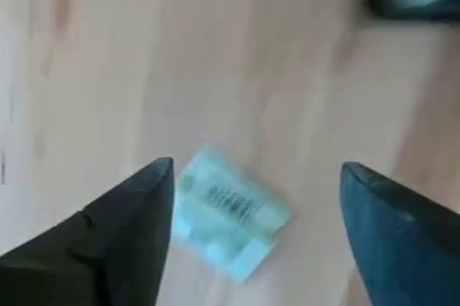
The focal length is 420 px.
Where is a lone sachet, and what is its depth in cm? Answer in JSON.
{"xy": [225, 213], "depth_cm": 22.9}
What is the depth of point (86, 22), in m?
0.213
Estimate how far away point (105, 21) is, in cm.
21.2
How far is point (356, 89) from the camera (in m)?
0.208
